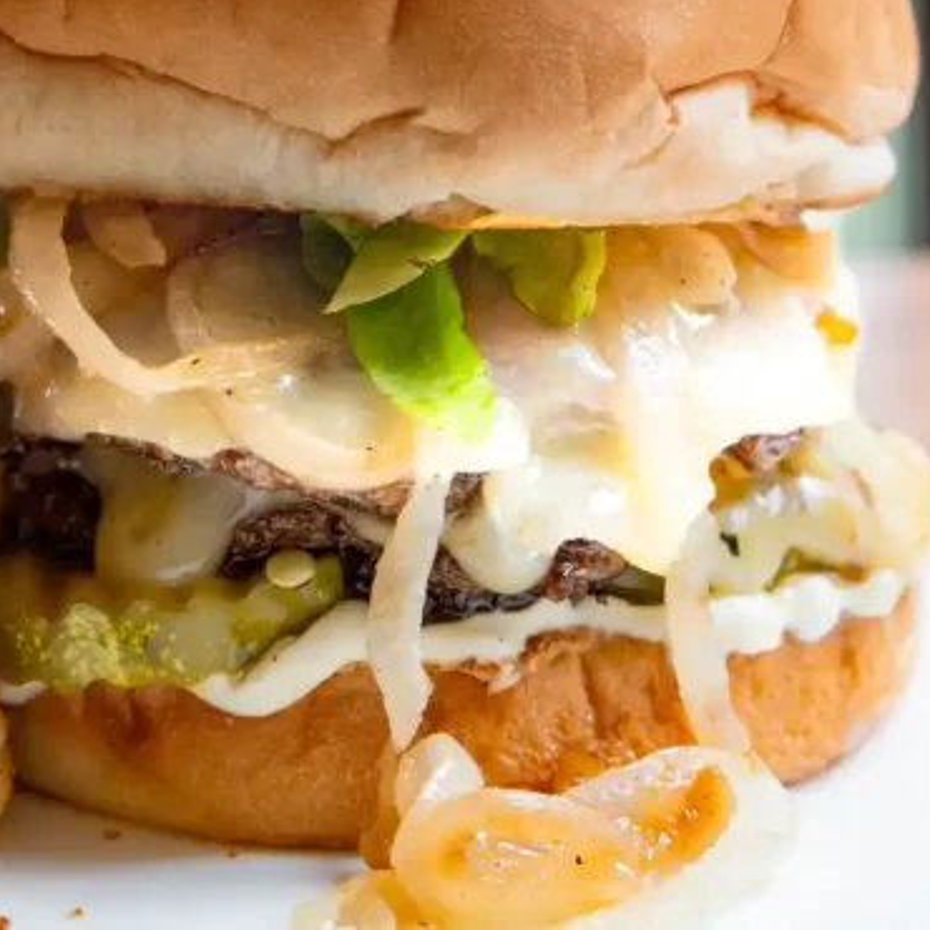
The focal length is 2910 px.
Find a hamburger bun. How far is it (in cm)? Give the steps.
Position in the image: (503, 730)
Edges: (21, 775), (903, 677)
Apparent span = √((903 - 21)² + (775 - 677)²) = 887 px
True span ≈ 9.6 cm
Distance = focal length · true span / apparent span = 2910 · 9.6 / 887 = 31.5 cm
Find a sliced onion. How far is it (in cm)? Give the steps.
Position in the image: (89, 335)
Edges: (11, 250), (222, 385)
Apparent span = √((222 - 11)² + (385 - 250)²) = 250 px
True span ≈ 2.6 cm
Distance = focal length · true span / apparent span = 2910 · 2.6 / 250 = 30.3 cm
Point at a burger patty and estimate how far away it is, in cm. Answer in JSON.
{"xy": [300, 519], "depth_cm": 31.0}
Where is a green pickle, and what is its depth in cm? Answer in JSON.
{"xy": [114, 622], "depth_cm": 31.2}
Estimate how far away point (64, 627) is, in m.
0.314
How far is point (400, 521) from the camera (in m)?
0.301
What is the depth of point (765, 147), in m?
0.305
